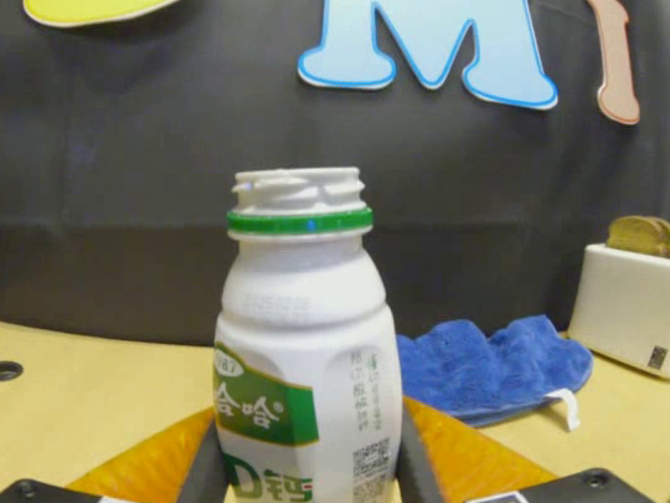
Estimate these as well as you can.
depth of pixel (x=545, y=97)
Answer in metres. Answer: 0.498 metres, roughly.
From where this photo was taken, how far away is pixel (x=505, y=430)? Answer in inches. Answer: The depth is 12.7 inches.
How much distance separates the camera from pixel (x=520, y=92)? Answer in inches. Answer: Close to 19.3 inches.
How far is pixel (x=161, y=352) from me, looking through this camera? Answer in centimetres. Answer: Approximately 45.6 centimetres.
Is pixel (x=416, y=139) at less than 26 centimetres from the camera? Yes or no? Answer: No
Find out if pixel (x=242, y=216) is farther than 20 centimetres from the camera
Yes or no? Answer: No
